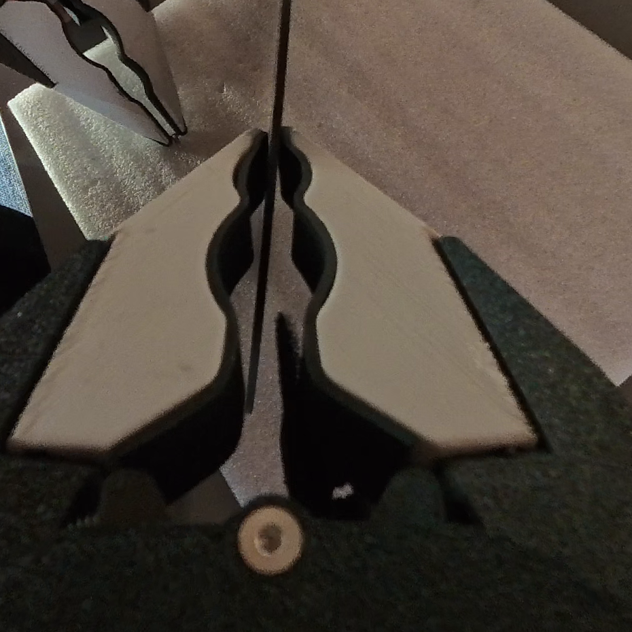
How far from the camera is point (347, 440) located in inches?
3.00

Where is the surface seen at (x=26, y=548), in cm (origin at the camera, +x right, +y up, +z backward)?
(-2.8, -2.1, -5.6)

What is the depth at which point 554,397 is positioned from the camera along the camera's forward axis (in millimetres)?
75

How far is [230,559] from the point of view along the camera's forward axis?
56 millimetres

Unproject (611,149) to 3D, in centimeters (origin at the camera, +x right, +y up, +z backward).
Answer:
(14.4, 8.4, -26.6)

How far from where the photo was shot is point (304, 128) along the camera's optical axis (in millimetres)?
280

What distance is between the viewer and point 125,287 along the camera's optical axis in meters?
0.085

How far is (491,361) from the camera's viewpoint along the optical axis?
7.9 centimetres

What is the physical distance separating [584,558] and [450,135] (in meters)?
0.245

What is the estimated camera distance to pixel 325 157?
114 millimetres

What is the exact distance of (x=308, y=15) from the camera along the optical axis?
0.969 ft

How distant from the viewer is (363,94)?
28.2cm

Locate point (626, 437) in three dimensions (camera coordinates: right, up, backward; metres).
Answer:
(0.036, -0.013, -0.072)
